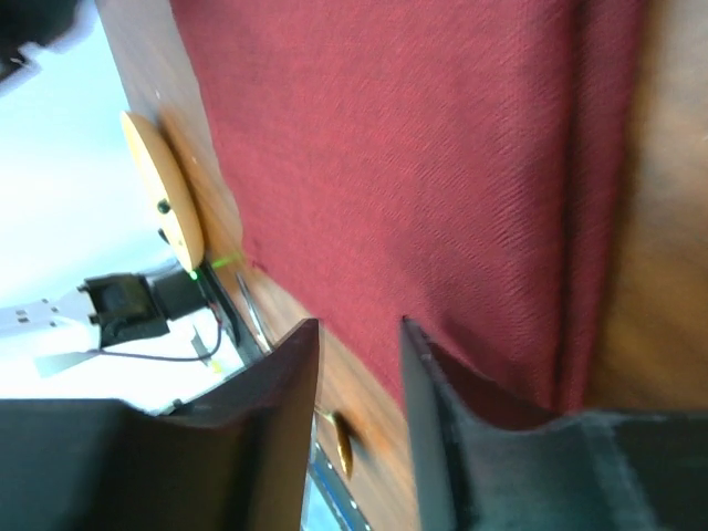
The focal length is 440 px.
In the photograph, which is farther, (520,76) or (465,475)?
(520,76)

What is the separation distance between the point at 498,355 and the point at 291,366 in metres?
0.064

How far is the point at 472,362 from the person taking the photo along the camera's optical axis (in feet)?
0.467

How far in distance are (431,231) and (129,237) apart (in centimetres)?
86.0

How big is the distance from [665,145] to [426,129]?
0.192ft

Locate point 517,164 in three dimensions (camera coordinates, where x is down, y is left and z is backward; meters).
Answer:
(-0.024, -0.034, -0.095)

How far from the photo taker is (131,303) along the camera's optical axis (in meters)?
0.534

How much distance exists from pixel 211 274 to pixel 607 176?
55.0 cm

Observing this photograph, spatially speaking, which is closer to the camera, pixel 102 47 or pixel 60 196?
pixel 102 47

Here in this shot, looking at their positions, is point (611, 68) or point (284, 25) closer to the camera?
point (611, 68)

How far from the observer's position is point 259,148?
0.781 ft

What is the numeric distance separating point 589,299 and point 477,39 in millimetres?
62

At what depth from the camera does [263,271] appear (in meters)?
0.343

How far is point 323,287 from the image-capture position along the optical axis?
238mm

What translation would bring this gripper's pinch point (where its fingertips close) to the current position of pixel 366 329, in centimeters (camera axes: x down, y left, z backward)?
(0.9, -0.3, -6.1)

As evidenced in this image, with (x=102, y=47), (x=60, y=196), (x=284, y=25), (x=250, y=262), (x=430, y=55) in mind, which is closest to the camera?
(x=430, y=55)

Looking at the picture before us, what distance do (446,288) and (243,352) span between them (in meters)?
0.500

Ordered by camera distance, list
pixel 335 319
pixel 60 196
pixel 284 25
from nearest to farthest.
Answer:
pixel 284 25, pixel 335 319, pixel 60 196

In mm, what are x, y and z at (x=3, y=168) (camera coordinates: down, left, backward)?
(-151, 523, -626)

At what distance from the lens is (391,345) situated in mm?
193

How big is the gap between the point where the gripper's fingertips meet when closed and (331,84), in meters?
0.083

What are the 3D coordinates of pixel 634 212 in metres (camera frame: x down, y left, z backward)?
(-0.011, -0.052, -0.082)

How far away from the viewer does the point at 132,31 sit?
409 millimetres

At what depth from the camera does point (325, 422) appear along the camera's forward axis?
37.4 centimetres

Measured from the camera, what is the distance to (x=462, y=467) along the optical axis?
54 mm

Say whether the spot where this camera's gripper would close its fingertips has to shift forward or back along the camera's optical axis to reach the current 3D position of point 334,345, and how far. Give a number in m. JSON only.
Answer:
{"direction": "forward", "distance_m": 0.120}

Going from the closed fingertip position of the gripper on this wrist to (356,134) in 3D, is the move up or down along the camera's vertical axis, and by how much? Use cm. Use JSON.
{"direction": "up", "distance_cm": 6.5}
